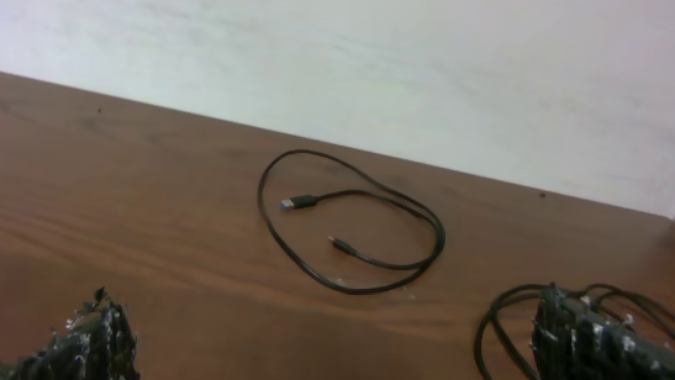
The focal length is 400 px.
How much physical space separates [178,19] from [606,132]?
2.100 ft

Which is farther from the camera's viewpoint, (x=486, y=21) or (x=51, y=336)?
(x=486, y=21)

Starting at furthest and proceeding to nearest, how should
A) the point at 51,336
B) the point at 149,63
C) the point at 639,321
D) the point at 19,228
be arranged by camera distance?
the point at 149,63 → the point at 639,321 → the point at 19,228 → the point at 51,336

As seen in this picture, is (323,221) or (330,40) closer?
(323,221)

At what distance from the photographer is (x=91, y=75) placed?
0.586 metres

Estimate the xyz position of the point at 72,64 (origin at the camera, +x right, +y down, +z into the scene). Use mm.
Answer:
(-393, -186, 578)

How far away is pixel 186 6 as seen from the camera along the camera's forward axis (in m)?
0.536

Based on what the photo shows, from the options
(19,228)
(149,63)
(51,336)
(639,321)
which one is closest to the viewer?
(51,336)

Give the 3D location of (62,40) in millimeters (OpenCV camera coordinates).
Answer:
(-397, -216, 562)

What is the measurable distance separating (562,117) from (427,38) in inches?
9.26

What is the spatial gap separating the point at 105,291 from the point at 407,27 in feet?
1.543

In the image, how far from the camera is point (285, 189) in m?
0.478

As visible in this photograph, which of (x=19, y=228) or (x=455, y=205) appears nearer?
(x=19, y=228)

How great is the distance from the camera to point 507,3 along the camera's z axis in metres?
0.526

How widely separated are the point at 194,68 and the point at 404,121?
31.8cm

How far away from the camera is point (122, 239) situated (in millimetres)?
345

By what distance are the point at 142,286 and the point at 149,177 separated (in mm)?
170

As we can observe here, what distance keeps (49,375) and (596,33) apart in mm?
660

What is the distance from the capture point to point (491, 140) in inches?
24.33

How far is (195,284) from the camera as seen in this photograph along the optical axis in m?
0.320

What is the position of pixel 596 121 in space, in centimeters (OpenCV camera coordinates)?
(38.0, -10.0, 59.8)

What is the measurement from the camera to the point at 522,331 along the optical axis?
0.357 meters

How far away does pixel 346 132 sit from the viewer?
61.9cm
